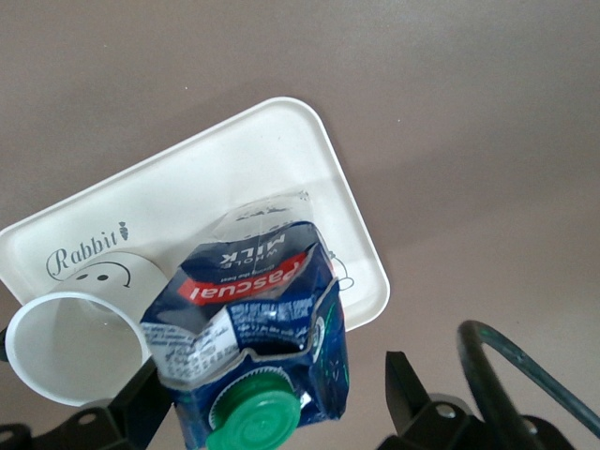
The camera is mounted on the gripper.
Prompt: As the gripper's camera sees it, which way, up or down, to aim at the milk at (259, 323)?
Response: Up.

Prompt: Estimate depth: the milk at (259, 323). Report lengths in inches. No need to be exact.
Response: 4 in.

